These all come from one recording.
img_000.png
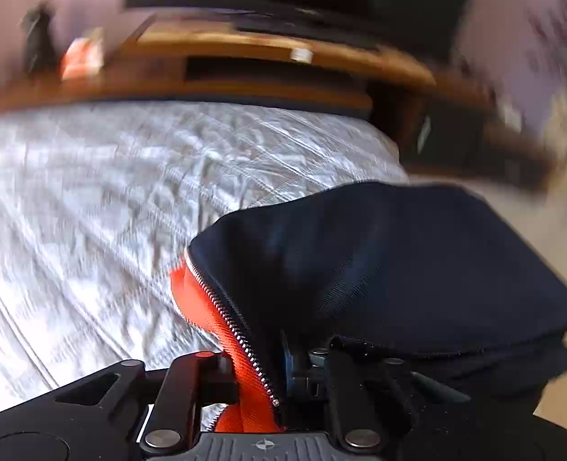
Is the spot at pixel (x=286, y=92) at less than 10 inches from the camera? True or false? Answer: false
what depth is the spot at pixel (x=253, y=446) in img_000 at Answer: about 2.1 inches
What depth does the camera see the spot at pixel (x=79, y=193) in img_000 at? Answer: about 8.4 inches
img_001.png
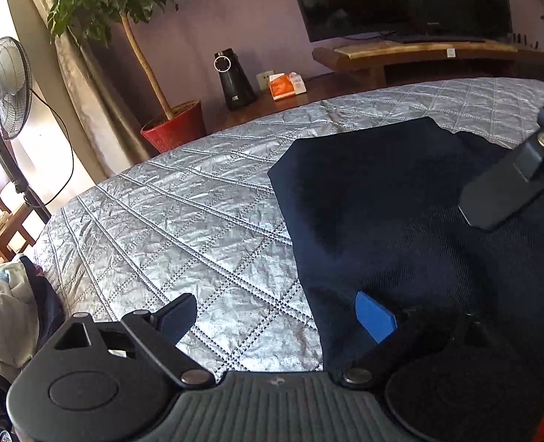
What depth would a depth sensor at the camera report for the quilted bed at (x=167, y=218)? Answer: about 11.1 inches
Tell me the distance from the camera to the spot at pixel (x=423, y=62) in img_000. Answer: about 33.1 inches
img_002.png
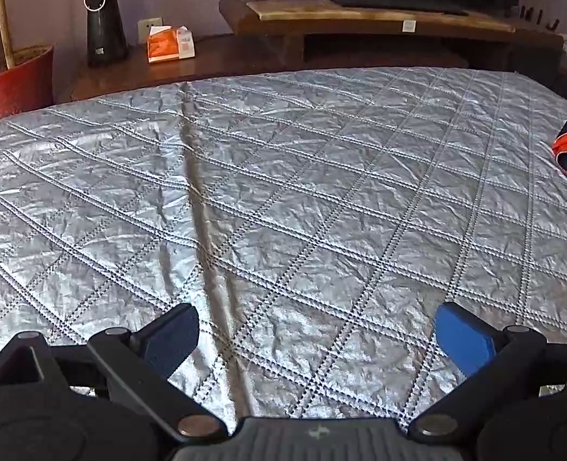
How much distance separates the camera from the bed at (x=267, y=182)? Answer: about 12.0 inches
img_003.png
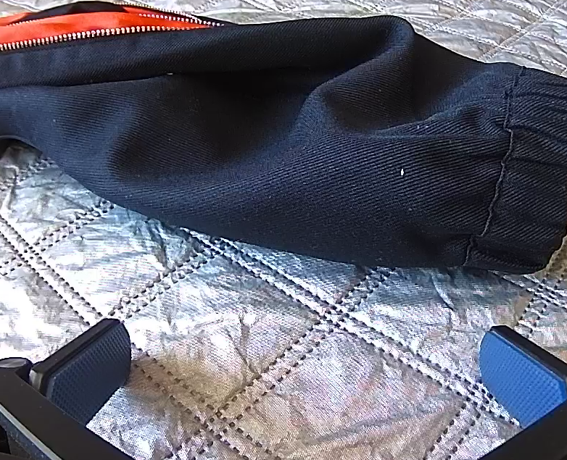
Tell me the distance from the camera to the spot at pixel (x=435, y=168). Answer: about 5.2 inches
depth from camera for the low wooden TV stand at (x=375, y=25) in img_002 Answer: about 33.4 inches
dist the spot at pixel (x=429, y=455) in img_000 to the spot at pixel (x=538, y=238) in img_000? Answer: about 52.1 inches
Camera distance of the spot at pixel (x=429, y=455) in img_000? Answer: about 1.9 inches
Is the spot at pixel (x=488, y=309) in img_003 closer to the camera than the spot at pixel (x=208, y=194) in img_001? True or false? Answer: true
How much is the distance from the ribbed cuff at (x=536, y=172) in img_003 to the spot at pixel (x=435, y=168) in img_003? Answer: about 1.1 inches
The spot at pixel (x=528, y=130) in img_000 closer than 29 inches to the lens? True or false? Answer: false
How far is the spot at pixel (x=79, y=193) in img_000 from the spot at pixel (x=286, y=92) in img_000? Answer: about 21.3 inches
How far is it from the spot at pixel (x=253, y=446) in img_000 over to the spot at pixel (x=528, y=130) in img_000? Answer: about 66.9 inches
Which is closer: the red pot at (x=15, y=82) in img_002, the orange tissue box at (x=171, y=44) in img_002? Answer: the red pot
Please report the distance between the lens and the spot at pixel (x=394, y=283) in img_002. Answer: about 9.0 inches
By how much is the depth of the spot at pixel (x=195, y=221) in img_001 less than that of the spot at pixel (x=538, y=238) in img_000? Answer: 29.0 inches
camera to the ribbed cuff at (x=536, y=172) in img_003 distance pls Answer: about 5.3 inches
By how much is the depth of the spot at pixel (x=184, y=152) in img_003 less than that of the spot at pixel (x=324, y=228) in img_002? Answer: 3.8 inches
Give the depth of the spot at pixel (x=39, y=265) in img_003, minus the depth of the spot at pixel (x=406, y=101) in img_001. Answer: -6.5 inches
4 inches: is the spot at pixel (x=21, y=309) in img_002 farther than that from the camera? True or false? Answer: true
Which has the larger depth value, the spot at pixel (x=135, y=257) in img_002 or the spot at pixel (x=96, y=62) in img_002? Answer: the spot at pixel (x=96, y=62) in img_002
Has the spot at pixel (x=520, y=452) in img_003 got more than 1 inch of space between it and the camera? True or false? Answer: true
